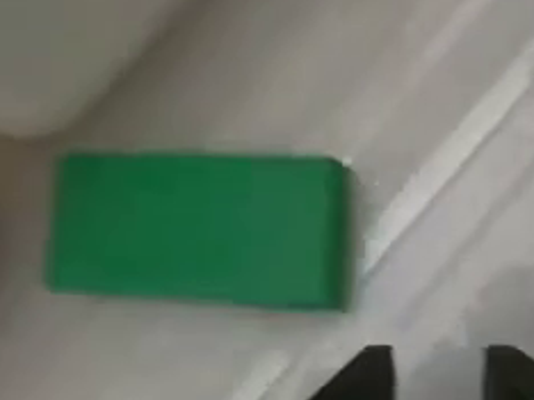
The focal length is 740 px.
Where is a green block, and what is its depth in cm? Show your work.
Pixel: (183, 227)
Edge pixels: (198, 301), (201, 157)
Size in the image = sqrt((201 - 198)^2 + (301 - 157)^2) = 144 px
Physical size ≈ 2.8 cm
Distance = focal length * physical size / size in the image = 740 * 2.8 / 144 = 14.4 cm
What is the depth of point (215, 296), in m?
0.140
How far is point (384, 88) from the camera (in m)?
0.152
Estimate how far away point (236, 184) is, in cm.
14.0
